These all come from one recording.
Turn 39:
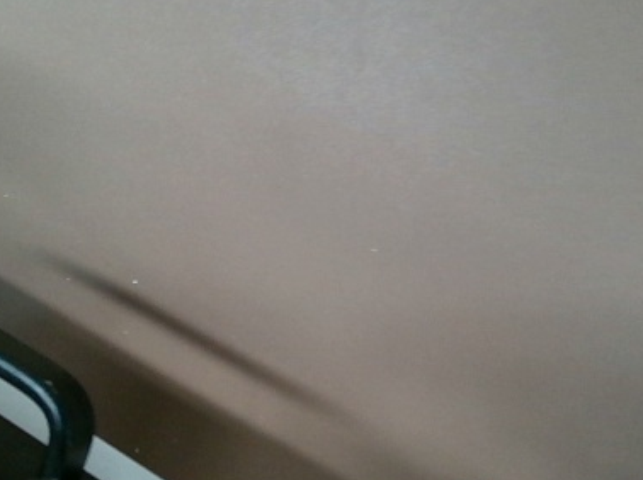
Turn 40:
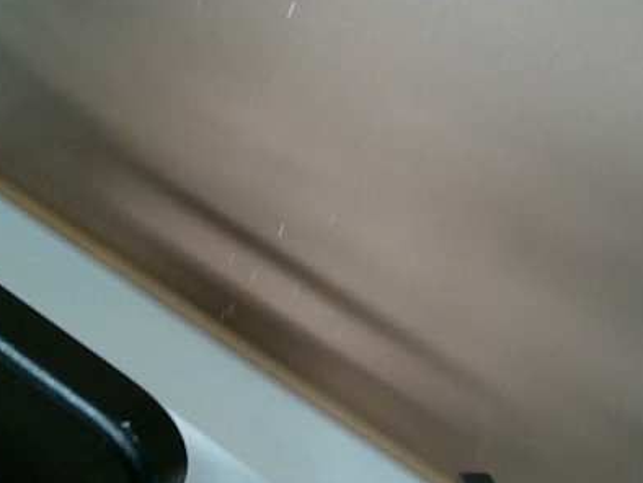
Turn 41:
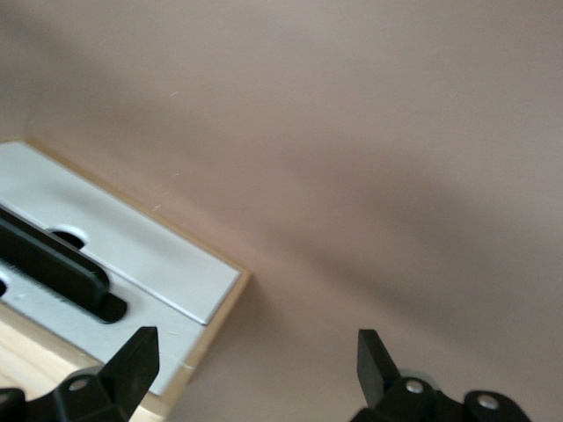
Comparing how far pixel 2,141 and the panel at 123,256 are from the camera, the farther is pixel 2,141.
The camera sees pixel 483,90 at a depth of 29.8 cm.
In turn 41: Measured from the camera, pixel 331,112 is 33.4 cm away.
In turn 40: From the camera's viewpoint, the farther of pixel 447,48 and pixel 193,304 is pixel 193,304.
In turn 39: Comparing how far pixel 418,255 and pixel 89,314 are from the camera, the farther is pixel 89,314.
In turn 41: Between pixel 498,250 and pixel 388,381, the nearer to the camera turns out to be pixel 388,381.
